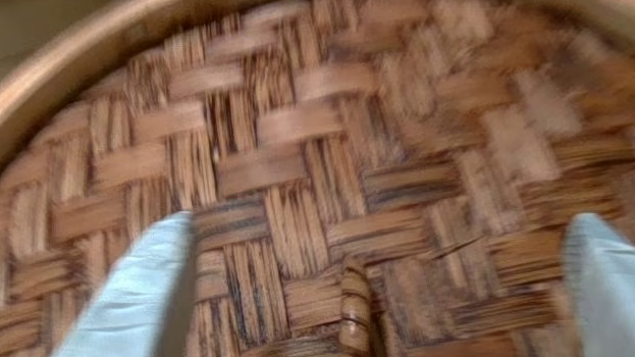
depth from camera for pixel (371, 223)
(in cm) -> 17.6cm from the camera.
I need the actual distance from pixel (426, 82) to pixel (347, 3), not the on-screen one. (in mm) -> 45mm
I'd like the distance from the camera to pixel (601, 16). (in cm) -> Around 20.4cm.
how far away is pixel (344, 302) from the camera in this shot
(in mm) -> About 163mm from the camera.
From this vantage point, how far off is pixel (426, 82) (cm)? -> I'd estimate 20.2cm.
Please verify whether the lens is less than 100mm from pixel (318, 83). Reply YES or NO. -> NO.
